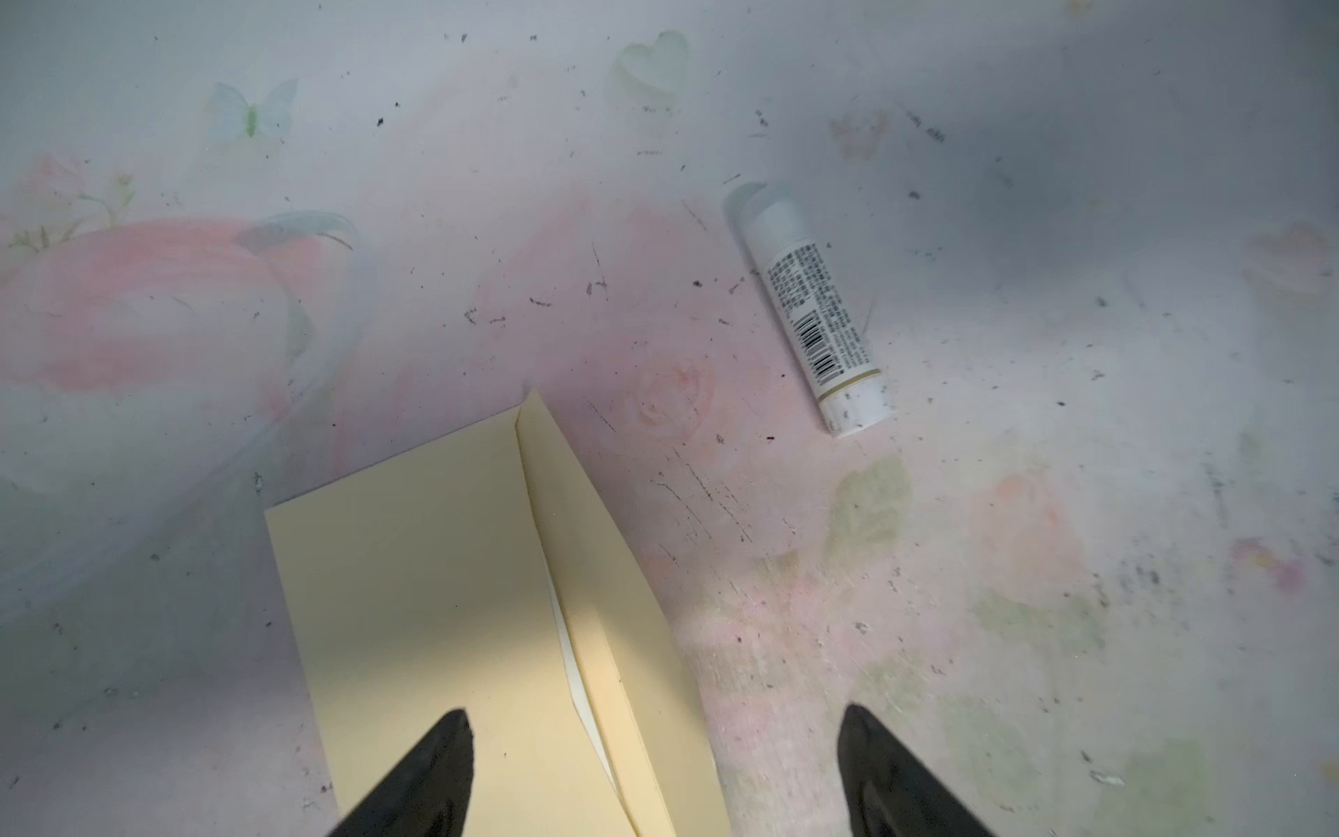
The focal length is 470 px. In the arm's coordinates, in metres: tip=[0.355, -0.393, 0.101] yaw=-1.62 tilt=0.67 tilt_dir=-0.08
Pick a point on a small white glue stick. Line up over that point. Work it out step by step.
Small white glue stick: pixel (811, 311)
Going straight down, the gripper lands at: (641, 649)
Gap right in the image ~ 0.065 m
Gap up in the image ~ 0.118 m
Image right, in the arm's axes = (cos(yaw), sin(yaw)) = (cos(-1.62), sin(-1.62)) = (-0.049, -0.999)
Image up, in the arm's axes = (-sin(yaw), cos(yaw)) = (0.999, -0.049)
Move = gap right * image right + gap up * image up = 0.065 * (-0.049, -0.999) + 0.118 * (0.999, -0.049) = (0.115, -0.071) m
Goal = tip + move = (0.355, -0.393) + (0.115, -0.071) = (0.470, -0.464) m
Length of the move = sqrt(0.115**2 + (-0.071)**2) = 0.135 m
Lined up already (within 0.02 m)? 0.135 >= 0.02, so no
